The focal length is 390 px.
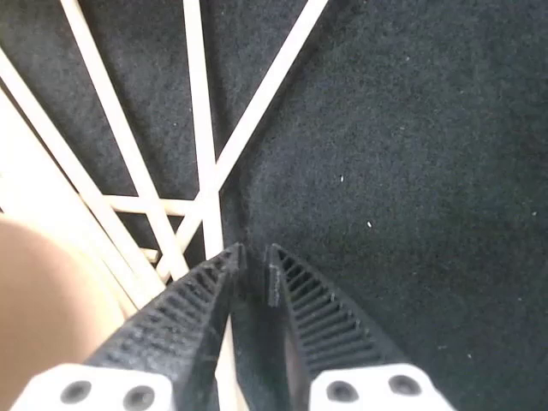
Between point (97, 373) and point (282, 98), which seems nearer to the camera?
point (97, 373)

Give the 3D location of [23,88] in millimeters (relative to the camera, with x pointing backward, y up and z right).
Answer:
(-148, 43, -93)

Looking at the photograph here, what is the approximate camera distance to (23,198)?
0.481ft

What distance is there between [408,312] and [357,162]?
0.054m

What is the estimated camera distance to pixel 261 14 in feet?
0.460

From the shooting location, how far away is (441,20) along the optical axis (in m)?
0.134

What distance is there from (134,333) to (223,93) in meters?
0.087

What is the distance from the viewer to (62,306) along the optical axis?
0.143m

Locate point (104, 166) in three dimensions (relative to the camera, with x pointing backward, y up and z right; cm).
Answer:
(-14.5, 1.3, -6.1)

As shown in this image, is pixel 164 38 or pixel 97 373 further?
pixel 164 38

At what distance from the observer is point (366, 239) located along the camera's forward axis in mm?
134

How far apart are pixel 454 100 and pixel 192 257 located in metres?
0.107

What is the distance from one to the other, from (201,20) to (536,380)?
0.167 m

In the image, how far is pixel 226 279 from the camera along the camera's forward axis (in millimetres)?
113

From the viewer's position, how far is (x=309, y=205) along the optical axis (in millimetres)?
137

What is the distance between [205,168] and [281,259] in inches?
1.76

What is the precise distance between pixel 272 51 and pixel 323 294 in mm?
86

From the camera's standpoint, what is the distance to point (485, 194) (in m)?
0.130

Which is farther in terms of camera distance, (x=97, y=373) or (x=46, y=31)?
(x=46, y=31)

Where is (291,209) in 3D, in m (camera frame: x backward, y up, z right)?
(-0.137, -0.003, 0.008)

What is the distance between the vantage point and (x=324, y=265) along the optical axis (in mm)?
135
